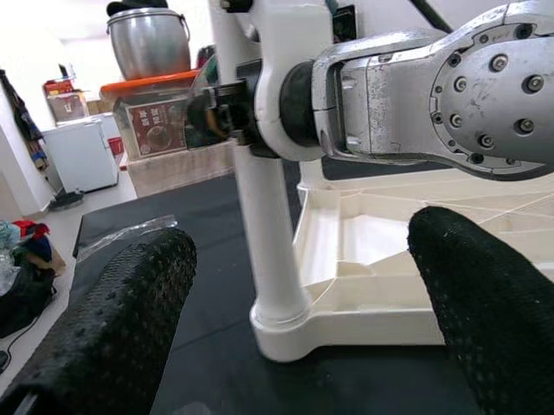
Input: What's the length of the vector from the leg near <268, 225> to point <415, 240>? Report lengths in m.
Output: 0.16 metres
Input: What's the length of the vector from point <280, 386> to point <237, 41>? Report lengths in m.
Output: 0.24 metres
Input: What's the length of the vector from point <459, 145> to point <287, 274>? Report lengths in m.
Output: 0.16 metres
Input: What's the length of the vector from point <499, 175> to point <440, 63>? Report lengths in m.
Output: 0.05 metres
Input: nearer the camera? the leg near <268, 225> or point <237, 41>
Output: point <237, 41>
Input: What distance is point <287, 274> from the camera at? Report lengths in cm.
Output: 27 centimetres
